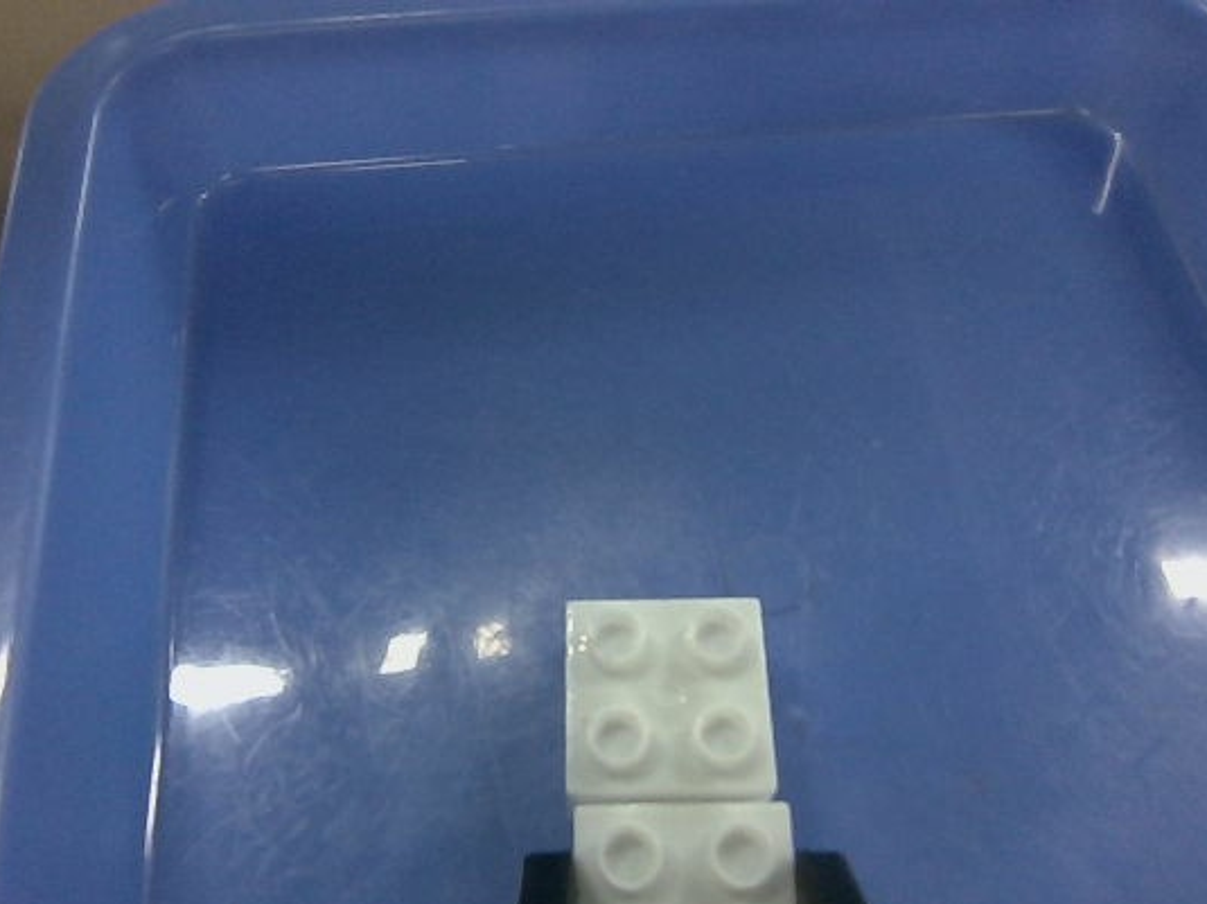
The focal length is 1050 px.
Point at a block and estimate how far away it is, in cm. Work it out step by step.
Pixel: (671, 720)
Endpoints: (567, 703), (768, 698)
Apparent size = √((768 − 567)² + (703 − 698)²) = 201 px
Real size ≈ 3.1 cm
Depth = focal length × real size ÷ apparent size = 1050 × 3.1 ÷ 201 = 16.2 cm
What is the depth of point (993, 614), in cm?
19.3
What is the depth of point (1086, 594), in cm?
19.5
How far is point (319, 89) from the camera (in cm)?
23.1
